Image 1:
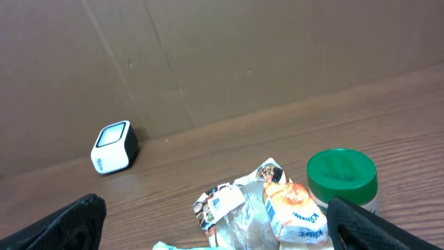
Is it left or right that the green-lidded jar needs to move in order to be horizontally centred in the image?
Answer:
left
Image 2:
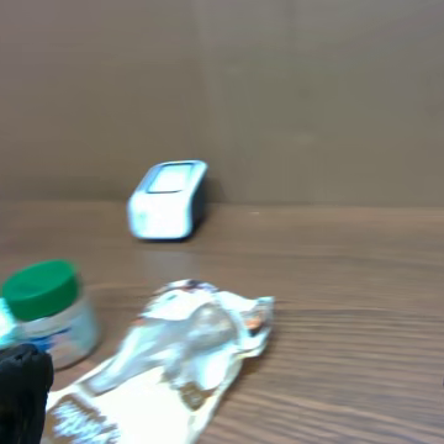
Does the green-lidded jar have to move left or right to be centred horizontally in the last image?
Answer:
right
